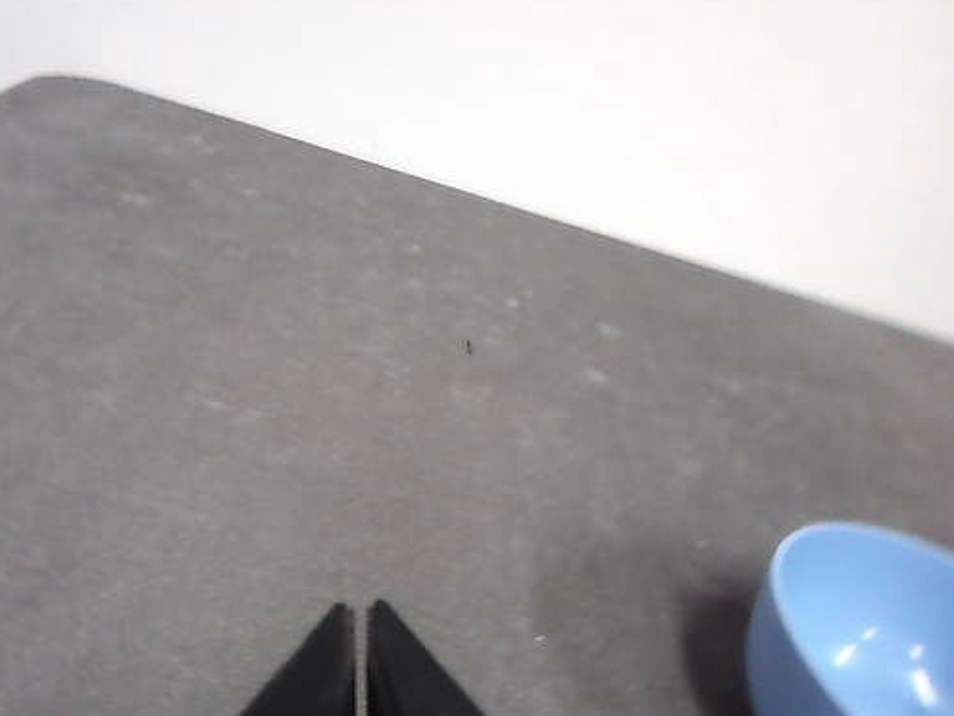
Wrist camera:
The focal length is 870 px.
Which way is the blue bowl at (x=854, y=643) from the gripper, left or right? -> right
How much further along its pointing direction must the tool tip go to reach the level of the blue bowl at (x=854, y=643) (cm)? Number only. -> 16.5
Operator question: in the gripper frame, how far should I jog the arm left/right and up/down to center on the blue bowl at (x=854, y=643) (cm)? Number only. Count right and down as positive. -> 17.7, 11.7
